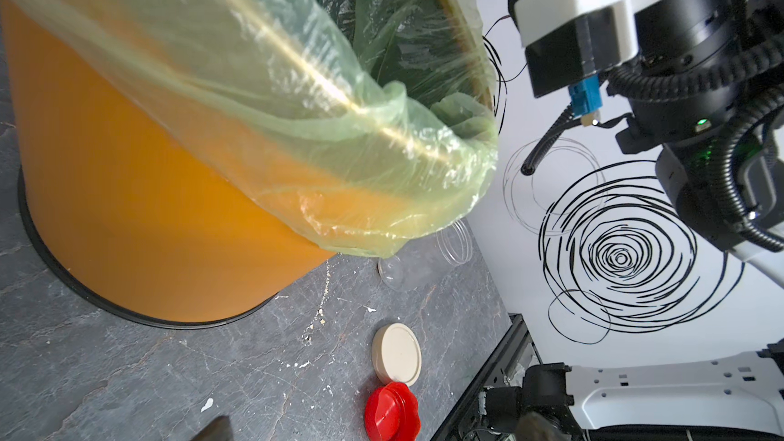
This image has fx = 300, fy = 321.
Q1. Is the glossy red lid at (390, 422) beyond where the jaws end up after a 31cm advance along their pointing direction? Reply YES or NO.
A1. NO

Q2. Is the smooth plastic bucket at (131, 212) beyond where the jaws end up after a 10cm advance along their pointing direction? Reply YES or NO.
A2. NO

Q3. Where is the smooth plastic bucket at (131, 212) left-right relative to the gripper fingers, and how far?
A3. 0.111m to the left

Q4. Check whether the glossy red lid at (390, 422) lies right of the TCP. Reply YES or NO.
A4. YES

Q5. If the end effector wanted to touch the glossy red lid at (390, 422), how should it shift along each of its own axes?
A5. 0.019m to the right, 0.264m down, 0.189m forward

